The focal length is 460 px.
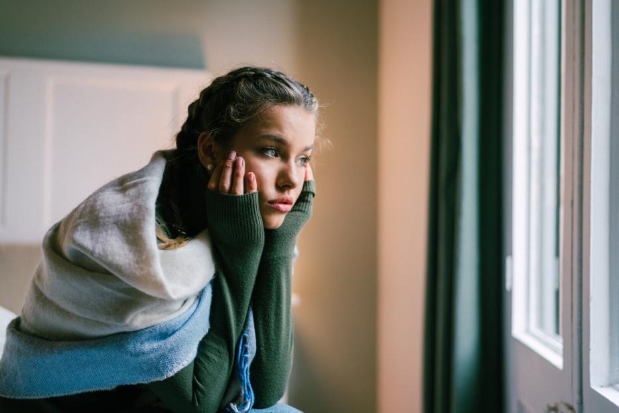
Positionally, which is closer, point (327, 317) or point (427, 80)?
point (427, 80)

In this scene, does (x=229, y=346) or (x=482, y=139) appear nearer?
(x=229, y=346)

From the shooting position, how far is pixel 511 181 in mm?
1135

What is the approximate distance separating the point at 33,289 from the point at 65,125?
127 cm

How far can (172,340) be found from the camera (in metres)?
0.66

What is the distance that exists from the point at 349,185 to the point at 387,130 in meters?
0.29

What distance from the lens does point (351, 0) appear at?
6.71 ft

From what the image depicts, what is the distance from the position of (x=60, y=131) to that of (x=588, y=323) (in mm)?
1826

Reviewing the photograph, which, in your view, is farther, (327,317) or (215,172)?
(327,317)

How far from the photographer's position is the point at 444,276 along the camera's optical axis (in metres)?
1.21

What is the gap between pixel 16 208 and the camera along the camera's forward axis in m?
1.74

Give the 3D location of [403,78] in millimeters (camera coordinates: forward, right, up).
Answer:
(1772, 362, 497)

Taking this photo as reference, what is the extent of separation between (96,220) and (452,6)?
3.46 ft

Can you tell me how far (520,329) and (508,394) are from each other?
17 centimetres

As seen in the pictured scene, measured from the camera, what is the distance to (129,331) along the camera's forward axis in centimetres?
66

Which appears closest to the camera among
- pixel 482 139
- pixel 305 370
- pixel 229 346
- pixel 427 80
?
pixel 229 346

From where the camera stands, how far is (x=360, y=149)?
80.2 inches

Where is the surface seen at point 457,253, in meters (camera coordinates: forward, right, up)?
(1.14, 0.37, -0.12)

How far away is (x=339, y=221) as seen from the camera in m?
2.03

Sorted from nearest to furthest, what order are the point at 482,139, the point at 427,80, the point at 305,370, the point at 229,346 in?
the point at 229,346, the point at 482,139, the point at 427,80, the point at 305,370

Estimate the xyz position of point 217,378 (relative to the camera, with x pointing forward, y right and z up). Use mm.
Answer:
(736, -148, -277)

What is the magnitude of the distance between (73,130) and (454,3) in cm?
145

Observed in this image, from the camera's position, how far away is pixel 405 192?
1749 mm
